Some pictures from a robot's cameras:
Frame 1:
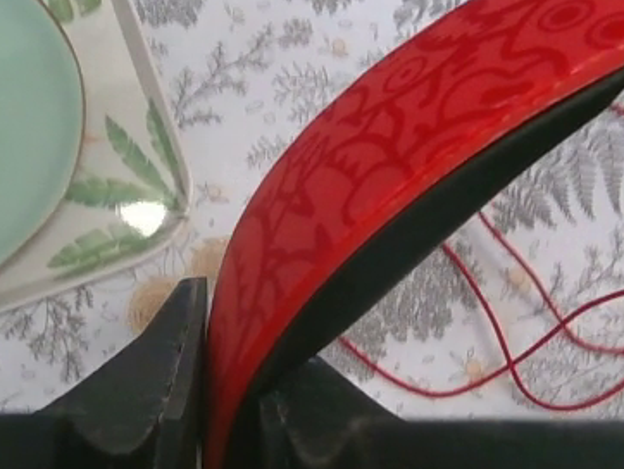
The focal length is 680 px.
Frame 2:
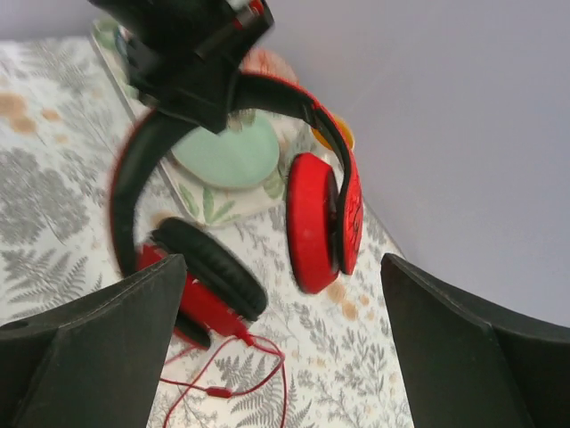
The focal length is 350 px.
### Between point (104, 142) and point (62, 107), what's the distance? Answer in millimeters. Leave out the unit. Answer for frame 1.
32

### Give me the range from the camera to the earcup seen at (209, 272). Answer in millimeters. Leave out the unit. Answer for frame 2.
190

